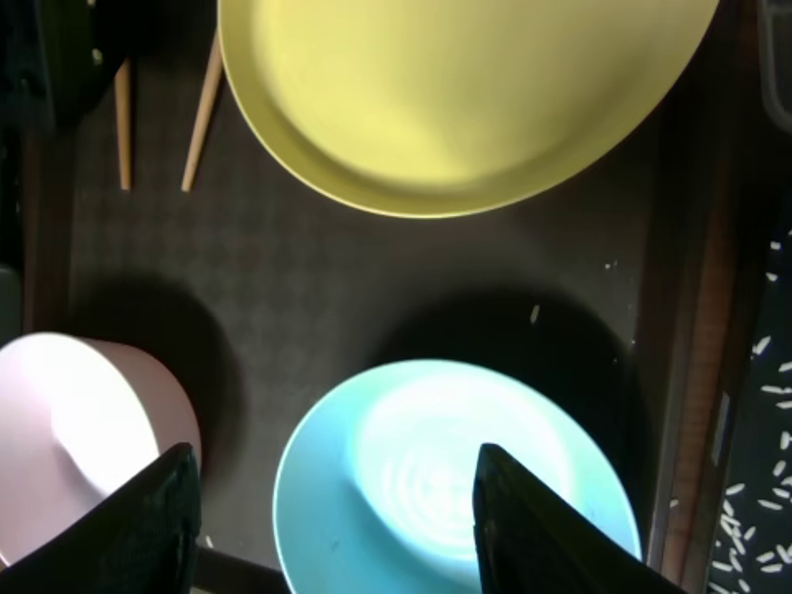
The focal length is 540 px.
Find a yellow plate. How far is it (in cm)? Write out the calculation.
Location: (431, 106)
Edge pixels: (241, 108), (650, 108)
Span in the image = 650 - 241 = 409 px
Physical span ≈ 15.4 cm
Distance from the camera = focal length · physical span / span in the image = 540 · 15.4 / 409 = 20.3 cm
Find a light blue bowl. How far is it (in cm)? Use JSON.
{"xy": [347, 550], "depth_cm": 21.5}
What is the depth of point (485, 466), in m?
0.09
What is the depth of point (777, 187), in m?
0.18
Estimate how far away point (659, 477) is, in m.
0.19
